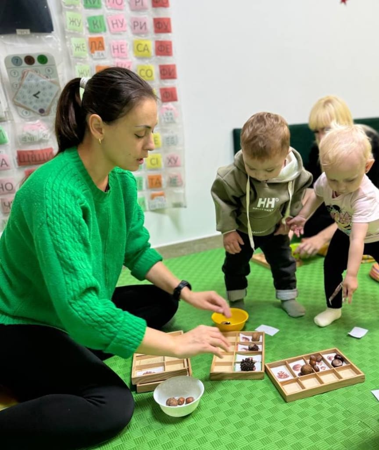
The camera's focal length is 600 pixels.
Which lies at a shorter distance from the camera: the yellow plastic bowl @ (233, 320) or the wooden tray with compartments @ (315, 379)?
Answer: the wooden tray with compartments
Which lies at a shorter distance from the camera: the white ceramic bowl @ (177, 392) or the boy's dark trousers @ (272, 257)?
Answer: the white ceramic bowl
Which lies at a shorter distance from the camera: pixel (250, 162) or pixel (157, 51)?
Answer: pixel (250, 162)
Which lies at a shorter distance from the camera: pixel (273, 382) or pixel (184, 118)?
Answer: pixel (273, 382)
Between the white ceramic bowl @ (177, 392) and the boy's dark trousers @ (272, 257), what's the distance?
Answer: 0.58 metres
